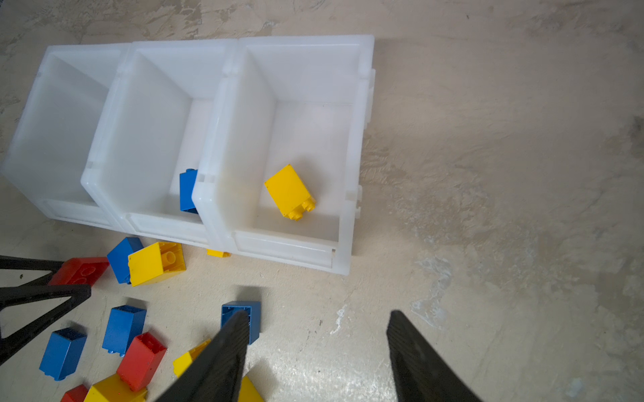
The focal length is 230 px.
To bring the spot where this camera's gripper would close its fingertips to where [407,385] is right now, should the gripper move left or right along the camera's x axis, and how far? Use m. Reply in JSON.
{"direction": "right", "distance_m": 0.032}

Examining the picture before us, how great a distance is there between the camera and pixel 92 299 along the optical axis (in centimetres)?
27.7

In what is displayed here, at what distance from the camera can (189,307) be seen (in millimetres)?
250

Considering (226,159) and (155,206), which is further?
(155,206)

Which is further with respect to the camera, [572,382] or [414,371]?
[572,382]

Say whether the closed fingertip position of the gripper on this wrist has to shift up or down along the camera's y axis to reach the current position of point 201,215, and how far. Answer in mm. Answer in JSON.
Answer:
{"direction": "up", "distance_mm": 36}

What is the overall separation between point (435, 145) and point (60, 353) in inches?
18.20

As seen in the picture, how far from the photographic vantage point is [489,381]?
0.19m

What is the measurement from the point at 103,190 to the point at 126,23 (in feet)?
1.03

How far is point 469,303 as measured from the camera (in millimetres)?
201

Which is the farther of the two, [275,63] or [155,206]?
[155,206]

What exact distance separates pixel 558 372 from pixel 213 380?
26.3cm

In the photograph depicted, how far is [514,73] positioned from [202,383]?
0.33m

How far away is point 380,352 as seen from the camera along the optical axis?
207mm

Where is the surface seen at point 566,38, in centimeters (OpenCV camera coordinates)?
(24.9, -15.1, 22.8)

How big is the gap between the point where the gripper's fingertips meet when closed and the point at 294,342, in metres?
0.15

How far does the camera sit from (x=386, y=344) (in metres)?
0.21

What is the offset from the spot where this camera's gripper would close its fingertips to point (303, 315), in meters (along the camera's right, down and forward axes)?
(-0.014, 0.059, 0.132)

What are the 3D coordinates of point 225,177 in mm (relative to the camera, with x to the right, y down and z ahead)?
(-77, -16, 189)

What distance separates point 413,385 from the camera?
75mm

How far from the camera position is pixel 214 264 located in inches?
10.00

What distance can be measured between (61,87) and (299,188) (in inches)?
12.02

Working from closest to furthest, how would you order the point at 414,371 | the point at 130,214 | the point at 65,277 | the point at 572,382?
the point at 414,371, the point at 572,382, the point at 130,214, the point at 65,277

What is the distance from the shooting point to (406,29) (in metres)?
0.26

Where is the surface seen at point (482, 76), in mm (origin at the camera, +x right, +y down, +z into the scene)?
(171, -118, 236)

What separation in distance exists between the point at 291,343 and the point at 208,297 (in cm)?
10.1

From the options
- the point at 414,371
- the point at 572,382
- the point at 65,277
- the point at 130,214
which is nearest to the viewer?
the point at 414,371
